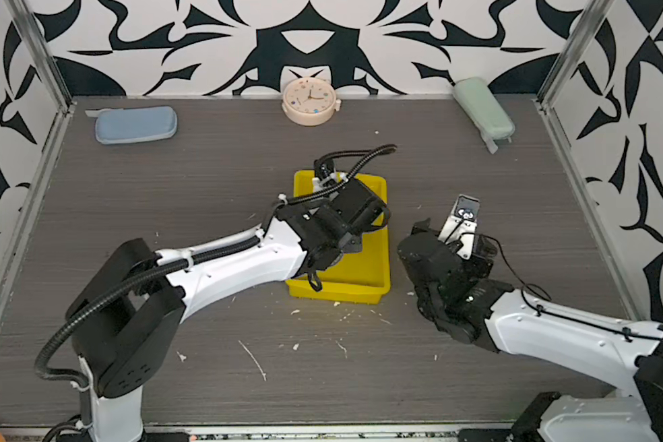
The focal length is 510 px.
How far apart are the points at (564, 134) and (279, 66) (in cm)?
70.3
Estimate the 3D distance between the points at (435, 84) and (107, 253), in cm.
96.8
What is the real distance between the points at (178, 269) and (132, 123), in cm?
72.0
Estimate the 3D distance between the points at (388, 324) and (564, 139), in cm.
67.8
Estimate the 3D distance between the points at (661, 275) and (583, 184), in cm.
27.2
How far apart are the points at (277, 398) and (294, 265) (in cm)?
33.9
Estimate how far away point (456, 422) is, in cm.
78.7
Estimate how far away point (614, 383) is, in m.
0.498
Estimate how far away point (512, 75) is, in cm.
123.1
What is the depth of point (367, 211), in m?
0.676
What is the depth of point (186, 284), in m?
0.487
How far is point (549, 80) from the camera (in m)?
1.231
